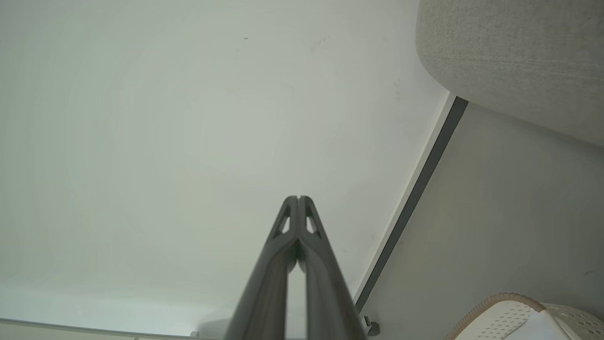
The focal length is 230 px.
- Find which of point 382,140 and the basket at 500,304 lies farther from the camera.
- point 382,140
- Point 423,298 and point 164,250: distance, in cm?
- 87.0 cm
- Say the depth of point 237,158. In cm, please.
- 64.8 cm
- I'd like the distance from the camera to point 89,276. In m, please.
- 0.848 m
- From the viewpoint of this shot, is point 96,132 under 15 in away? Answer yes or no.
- no
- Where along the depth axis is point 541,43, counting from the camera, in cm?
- 15.3 cm
